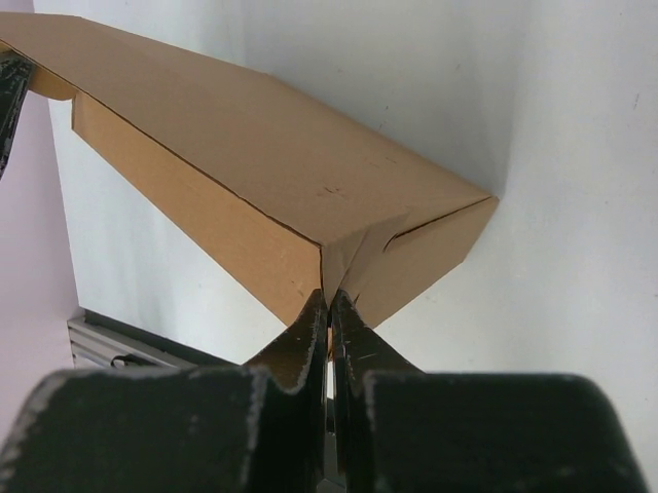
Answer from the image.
dist the surface at (619, 174) to the surface at (629, 367) ... 13 cm
dist the surface at (596, 36) to the surface at (525, 22) ... 5 cm
dist the surface at (572, 353) to the surface at (75, 261) ... 77 cm
camera range to the surface at (619, 174) ... 26 cm
lens-to-surface at (525, 22) distance ... 27 cm
depth of the surface at (56, 310) ... 77 cm
estimated depth of the surface at (596, 36) ... 25 cm
